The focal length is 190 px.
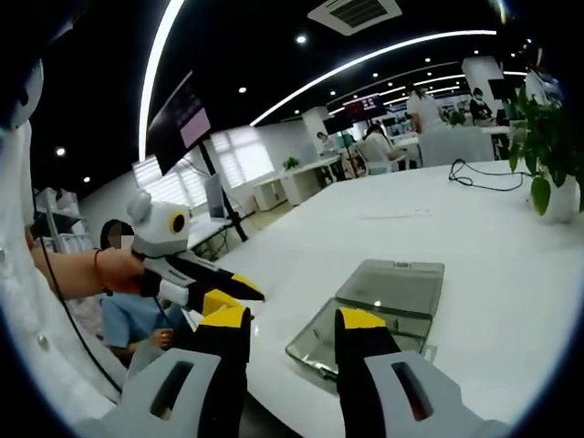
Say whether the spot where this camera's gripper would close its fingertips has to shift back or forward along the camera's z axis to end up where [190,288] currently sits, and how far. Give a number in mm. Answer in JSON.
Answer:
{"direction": "forward", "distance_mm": 33}

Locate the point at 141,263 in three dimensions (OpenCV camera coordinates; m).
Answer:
(-0.174, 0.046, 0.171)

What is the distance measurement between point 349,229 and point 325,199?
45.6 centimetres

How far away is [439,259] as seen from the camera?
0.290 metres

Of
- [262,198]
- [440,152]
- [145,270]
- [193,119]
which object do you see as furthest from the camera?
[262,198]

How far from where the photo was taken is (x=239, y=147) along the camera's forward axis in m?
5.307

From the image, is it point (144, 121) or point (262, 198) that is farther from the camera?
point (262, 198)

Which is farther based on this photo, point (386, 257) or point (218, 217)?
point (218, 217)

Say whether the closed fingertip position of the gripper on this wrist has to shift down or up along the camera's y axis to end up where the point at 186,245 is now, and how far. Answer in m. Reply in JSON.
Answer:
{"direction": "up", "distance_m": 0.032}

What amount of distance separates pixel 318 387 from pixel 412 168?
2.539 meters

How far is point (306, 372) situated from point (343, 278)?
0.212m

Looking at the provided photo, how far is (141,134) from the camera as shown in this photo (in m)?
2.304

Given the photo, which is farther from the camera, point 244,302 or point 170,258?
point 244,302

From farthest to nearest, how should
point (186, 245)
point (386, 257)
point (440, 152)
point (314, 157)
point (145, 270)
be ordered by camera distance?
point (314, 157) → point (440, 152) → point (386, 257) → point (186, 245) → point (145, 270)

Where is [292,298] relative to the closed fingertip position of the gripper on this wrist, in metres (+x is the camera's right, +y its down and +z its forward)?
(-0.004, 0.095, 0.256)

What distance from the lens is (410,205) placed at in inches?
21.57

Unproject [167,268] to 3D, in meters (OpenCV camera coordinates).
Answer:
(-0.135, 0.049, 0.173)

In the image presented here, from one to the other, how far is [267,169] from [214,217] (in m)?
5.048

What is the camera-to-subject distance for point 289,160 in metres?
4.488

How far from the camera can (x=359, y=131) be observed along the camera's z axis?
5029 millimetres

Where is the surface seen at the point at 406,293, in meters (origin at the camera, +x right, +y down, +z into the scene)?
(0.171, 0.104, 0.240)

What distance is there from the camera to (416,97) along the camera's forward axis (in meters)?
1.504

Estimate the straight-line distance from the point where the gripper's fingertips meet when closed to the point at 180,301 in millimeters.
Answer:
117

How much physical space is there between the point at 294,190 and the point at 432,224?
3.826 meters

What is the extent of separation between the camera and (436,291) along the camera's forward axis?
0.207m

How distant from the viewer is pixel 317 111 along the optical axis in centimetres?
540.0

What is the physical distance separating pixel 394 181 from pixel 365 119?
2050 mm
